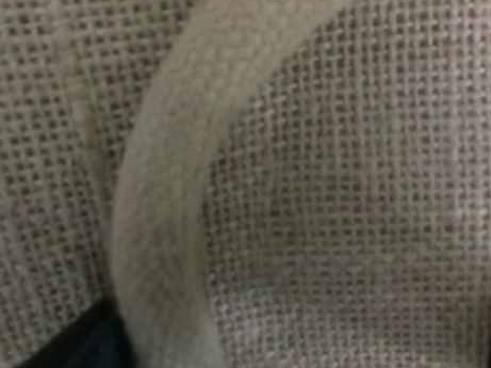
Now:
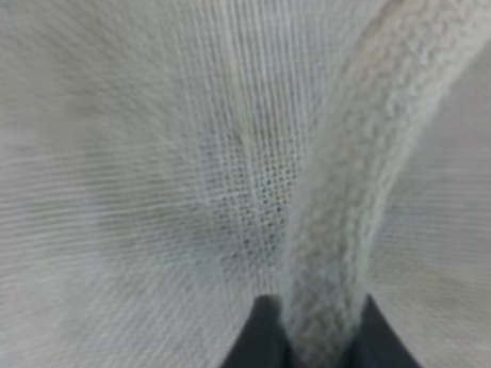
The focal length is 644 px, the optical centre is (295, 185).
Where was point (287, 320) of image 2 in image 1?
moved
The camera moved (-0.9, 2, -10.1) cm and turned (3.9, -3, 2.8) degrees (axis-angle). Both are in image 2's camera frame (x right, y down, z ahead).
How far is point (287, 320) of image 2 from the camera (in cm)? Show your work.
Match in image 1: it moved, so can't triangulate
Depth by eye: about 10.7 cm
